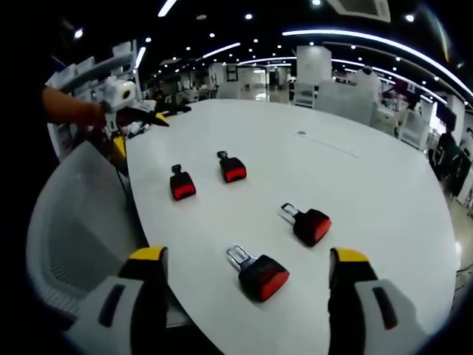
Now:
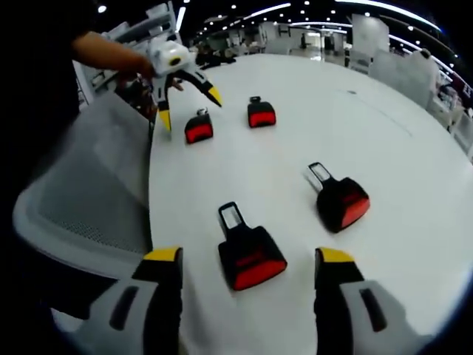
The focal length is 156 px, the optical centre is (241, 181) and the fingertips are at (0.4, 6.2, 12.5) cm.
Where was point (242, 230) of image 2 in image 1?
[250, 261]
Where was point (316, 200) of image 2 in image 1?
[292, 229]
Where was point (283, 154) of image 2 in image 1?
[258, 201]
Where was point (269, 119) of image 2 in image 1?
[241, 174]
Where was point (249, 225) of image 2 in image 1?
[253, 257]
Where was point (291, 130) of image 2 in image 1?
[259, 180]
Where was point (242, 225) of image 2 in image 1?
[248, 258]
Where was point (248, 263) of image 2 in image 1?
[266, 277]
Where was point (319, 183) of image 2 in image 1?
[291, 217]
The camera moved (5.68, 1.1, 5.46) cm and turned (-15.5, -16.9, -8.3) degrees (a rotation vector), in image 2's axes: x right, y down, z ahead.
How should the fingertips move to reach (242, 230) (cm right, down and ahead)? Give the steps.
Same point in image 1: (250, 261)
Lens distortion: small
Without the rotation = (250, 261) rotated by (15.5, 16.9, 8.3) degrees = (287, 219)
Disparity in x = 287 - 242 = 45 px
Pixels from centre = 287 - 241 = 46 px
Depth = (focal length × move right - pixels from centre × move ahead) / disparity = (156 × 5.68 - 46 × 5.46) / 45 = (886.08 - 251.16) / 45 = 634.92 / 45 = 14.1 cm
Right of the camera ≈ 0.0 cm
Down from the camera ≈ 4.6 cm
Offset = (right, down, depth) - fingertips = (0.0, 4.6, 14.1) - (0.4, 6.2, 12.5) = (-0.4, -1.6, 1.6) cm
Is that point where the fingertips would close? no
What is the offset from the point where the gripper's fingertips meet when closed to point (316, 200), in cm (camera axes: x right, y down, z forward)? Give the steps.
Same point in image 1: (292, 229)
Lens distortion: too large to triangulate
Depth ≈ 15.7 cm
Right of the camera ≈ 8.2 cm
Down from the camera ≈ 2.1 cm
Offset = (right, down, depth) - fingertips = (8.2, 2.1, 15.7) - (0.4, 6.2, 12.5) = (7.8, -4.1, 3.2) cm
Is that point where the fingertips would close? no
